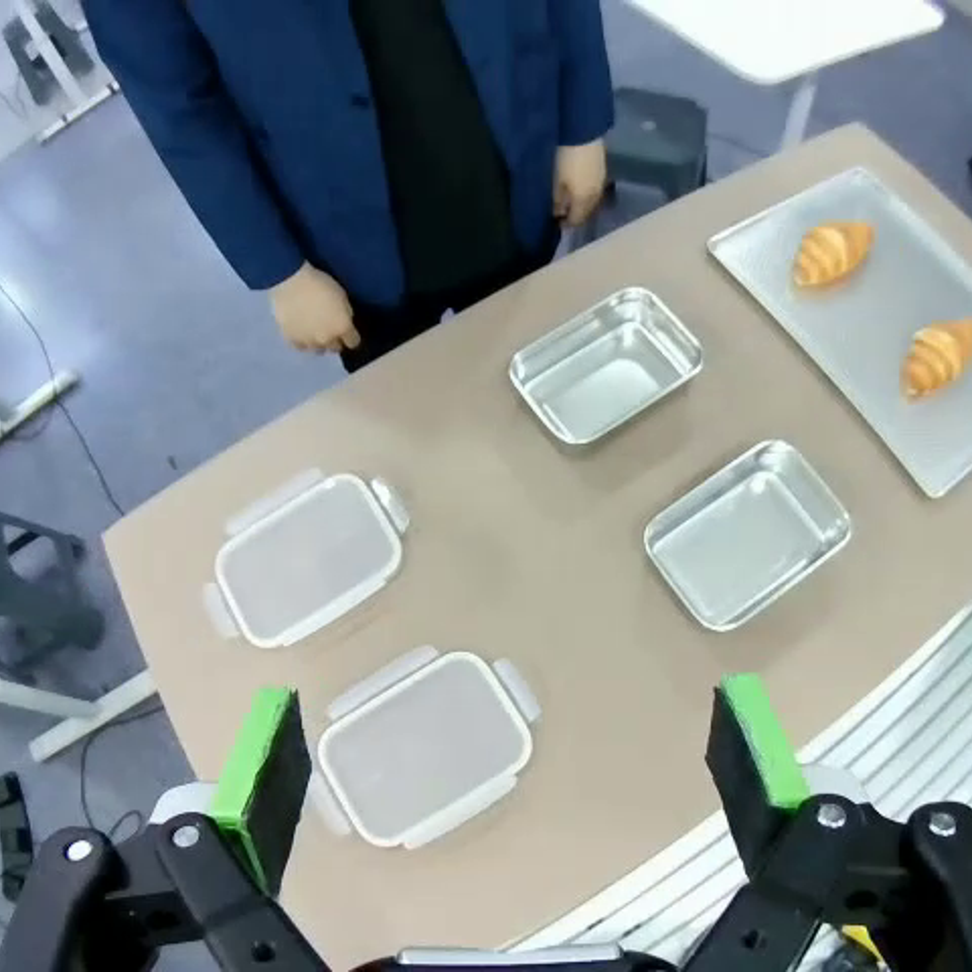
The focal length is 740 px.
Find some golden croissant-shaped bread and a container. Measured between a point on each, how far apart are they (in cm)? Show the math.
Golden croissant-shaped bread: at (831, 252), depth ≈ 78.6 cm
Container: at (764, 521), depth ≈ 71.8 cm
Difference in the image plane ≈ 34.0 cm
Depth difference = 78.6 − 71.8 = 6.8 cm
Total distance = √(difference in the image plane² + depth difference²) = √(34.0² + 6.8²) = 34.7 cm
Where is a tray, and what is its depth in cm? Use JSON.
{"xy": [855, 325], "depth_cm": 79.6}
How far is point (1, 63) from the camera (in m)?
2.549
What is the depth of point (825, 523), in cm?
68.5
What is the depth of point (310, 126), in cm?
61.0
